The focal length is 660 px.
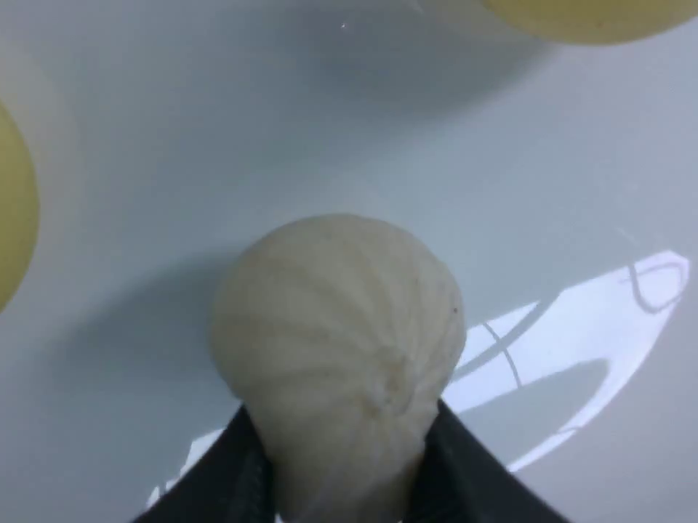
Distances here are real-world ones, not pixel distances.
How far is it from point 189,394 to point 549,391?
0.264ft

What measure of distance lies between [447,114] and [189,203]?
0.173 feet

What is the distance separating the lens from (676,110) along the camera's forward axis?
0.451 feet

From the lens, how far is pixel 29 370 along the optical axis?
128mm

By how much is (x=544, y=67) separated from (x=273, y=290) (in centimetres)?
7.0

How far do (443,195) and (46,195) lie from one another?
0.08m

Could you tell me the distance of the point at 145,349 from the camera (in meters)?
0.13

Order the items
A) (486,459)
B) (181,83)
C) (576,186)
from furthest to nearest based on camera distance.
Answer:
1. (576,186)
2. (181,83)
3. (486,459)

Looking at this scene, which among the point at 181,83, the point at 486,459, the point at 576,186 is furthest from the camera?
the point at 576,186

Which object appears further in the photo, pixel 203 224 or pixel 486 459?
pixel 203 224

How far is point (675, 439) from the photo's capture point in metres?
0.16

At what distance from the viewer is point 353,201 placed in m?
0.13

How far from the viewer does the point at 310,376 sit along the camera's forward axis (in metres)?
0.09

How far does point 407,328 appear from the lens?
0.323ft

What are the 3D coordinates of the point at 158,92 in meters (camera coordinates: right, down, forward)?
(-0.034, -0.031, 0.117)

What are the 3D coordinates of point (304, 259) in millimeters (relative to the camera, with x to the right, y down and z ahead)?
(-7, 0, 104)

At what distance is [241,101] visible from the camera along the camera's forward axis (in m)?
0.12

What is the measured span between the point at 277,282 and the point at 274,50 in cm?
4.5

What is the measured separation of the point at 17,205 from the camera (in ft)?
0.33

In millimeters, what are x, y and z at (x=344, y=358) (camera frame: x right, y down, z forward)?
(-1, 14, 94)

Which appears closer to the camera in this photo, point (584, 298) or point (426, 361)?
point (426, 361)

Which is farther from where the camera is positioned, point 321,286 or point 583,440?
point 583,440
